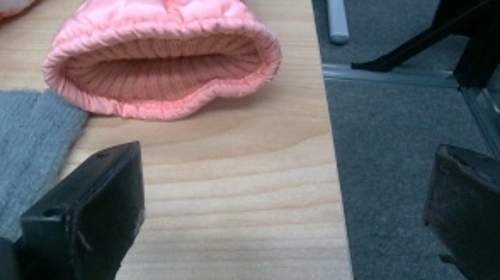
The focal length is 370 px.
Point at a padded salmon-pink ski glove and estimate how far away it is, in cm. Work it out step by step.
Position in the image: (164, 46)
Edge pixels: (58, 32), (271, 32)
Apparent size = 271 − 58 = 213 px
Actual size ≈ 8.6 cm
Distance = focal length × actual size ÷ apparent size = 370 × 8.6 ÷ 213 = 14.9 cm
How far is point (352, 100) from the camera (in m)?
1.162
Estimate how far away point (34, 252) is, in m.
0.062
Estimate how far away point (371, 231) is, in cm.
84.2
